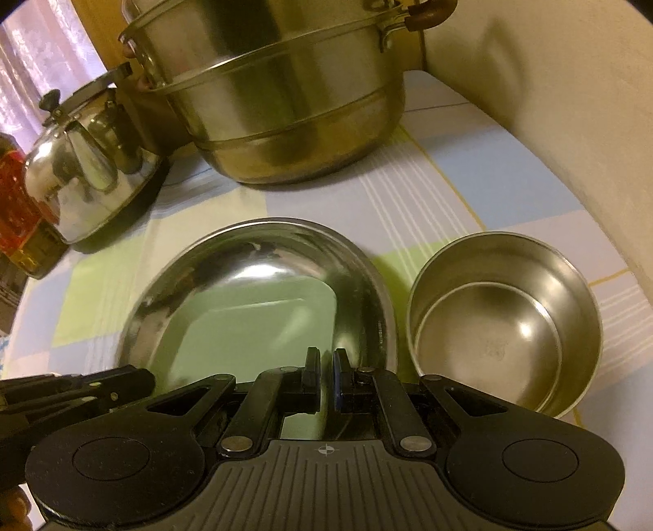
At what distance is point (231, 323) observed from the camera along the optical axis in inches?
8.96

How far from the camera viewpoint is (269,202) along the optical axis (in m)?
0.30

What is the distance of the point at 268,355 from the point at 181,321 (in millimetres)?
86

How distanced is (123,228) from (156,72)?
232mm

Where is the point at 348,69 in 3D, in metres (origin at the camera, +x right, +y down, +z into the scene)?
(0.019, -0.177, 0.209)

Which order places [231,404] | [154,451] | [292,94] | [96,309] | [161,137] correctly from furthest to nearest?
[161,137]
[96,309]
[292,94]
[231,404]
[154,451]

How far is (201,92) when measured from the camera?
213 mm

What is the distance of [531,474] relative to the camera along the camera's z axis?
4.0 centimetres

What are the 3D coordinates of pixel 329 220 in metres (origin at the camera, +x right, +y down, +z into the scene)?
(0.004, -0.056, 0.269)

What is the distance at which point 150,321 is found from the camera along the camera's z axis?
8.74 inches

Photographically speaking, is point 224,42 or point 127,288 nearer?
point 224,42

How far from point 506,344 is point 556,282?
2.05 inches

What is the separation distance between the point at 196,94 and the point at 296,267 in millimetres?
182

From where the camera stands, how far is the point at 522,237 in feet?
0.51

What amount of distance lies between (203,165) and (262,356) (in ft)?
1.05

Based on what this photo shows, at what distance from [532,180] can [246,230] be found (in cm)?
27.3

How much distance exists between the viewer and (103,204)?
0.32 metres

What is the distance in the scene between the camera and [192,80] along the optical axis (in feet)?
0.66

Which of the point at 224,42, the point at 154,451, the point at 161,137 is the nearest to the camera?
the point at 154,451

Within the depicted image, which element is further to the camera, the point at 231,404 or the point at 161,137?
the point at 161,137

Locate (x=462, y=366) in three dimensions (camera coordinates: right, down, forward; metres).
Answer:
(0.086, 0.053, 0.173)

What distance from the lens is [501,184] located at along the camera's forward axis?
0.24 metres

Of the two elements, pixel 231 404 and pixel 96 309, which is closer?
pixel 231 404
